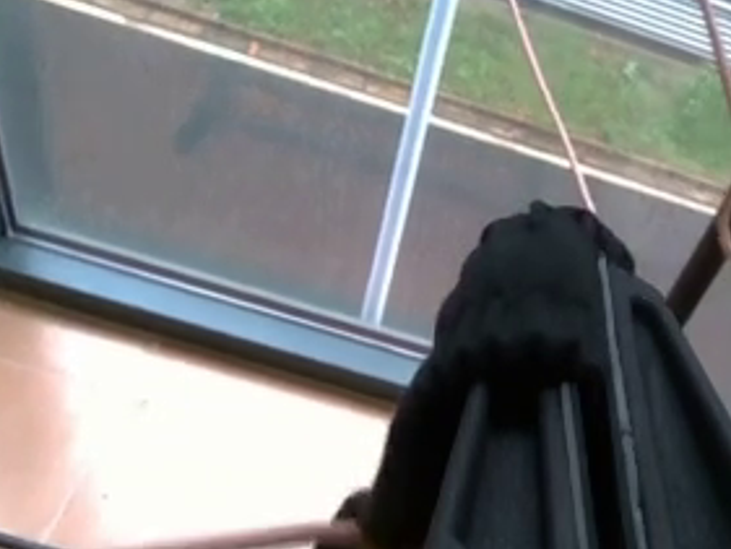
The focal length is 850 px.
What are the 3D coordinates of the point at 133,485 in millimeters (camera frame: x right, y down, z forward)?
(-342, 322, 1335)

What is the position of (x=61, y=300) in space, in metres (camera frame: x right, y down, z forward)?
(-0.503, 0.047, 1.533)

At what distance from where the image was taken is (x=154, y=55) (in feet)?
4.012

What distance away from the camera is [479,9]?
102.2 centimetres

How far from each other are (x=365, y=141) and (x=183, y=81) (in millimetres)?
262

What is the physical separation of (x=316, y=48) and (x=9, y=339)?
29.26 inches

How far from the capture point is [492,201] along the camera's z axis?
1238 mm

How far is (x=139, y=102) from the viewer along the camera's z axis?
1.294m

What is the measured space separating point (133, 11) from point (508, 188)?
0.549 m

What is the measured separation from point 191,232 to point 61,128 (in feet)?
0.802

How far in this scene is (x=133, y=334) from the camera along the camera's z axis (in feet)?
5.031

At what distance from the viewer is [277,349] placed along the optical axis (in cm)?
149.0

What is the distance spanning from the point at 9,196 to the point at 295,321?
1.661ft

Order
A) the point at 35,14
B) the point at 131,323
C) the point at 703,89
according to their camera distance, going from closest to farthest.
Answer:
the point at 703,89 < the point at 35,14 < the point at 131,323

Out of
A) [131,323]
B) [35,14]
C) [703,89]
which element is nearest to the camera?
[703,89]

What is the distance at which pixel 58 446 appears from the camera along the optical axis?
1.364 meters

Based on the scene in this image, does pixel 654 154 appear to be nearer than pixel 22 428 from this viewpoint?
Yes

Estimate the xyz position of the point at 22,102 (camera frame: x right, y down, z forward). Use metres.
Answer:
(-0.491, -0.251, 1.354)

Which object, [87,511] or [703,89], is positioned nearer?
[703,89]

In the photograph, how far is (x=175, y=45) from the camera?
3.941 ft

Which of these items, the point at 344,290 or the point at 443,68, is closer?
the point at 443,68

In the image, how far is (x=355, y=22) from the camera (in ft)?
3.577
